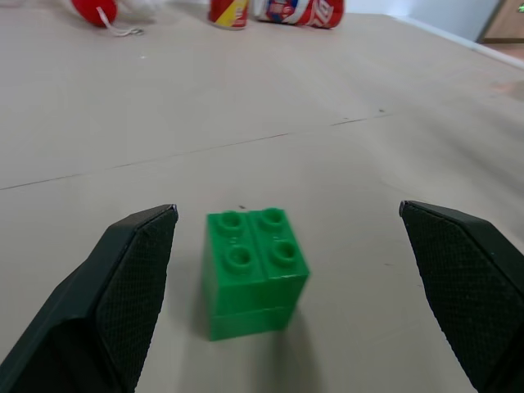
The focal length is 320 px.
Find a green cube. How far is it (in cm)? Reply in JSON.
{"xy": [255, 269], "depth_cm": 11.5}
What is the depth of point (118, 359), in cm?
6.3
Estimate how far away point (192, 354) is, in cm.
12.7
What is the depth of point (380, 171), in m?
0.249
